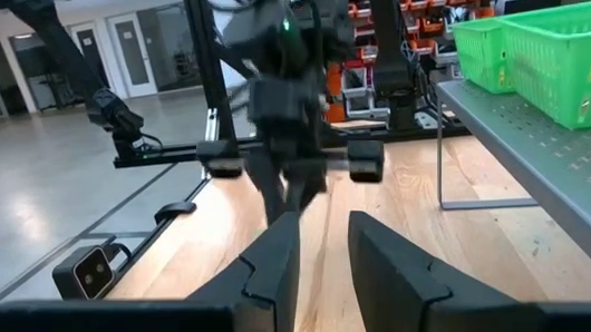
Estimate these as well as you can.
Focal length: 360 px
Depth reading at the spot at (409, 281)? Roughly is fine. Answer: roughly 0.06 m
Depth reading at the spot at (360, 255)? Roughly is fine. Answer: roughly 0.09 m
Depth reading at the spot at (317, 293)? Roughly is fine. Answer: roughly 0.34 m
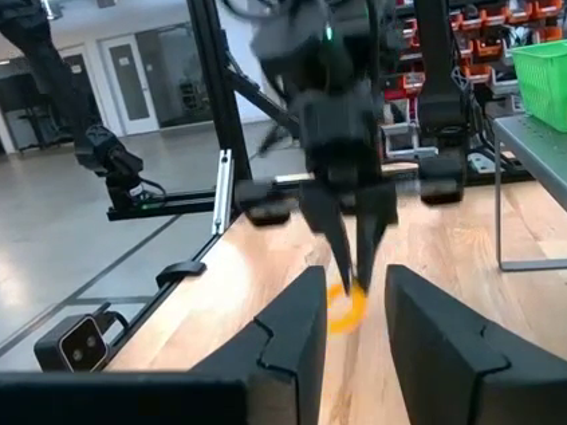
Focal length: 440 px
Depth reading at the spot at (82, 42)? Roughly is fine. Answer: roughly 4.46 m
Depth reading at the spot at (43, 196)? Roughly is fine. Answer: roughly 4.36 m
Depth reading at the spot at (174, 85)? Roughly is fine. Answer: roughly 4.49 m
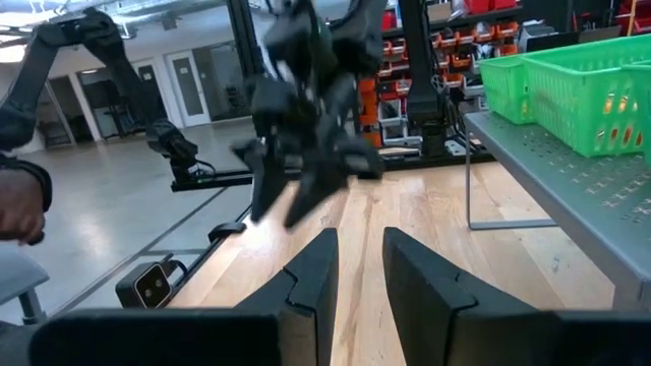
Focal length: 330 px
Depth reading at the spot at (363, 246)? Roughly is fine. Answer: roughly 0.44 m
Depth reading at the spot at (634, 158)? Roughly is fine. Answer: roughly 0.19 m
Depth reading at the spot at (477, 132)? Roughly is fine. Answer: roughly 0.34 m
